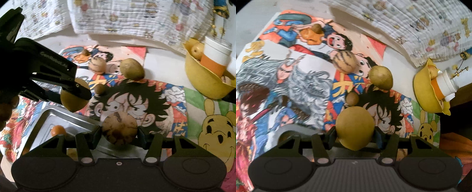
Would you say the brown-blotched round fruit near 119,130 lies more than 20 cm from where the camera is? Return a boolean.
False
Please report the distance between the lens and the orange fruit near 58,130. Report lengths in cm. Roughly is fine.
19 cm
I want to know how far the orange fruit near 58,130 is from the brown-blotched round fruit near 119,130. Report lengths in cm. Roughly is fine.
14 cm
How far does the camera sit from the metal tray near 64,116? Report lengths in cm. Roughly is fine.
23 cm
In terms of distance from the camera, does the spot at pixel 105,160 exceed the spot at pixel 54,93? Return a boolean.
False
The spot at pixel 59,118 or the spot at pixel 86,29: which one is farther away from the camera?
The spot at pixel 86,29
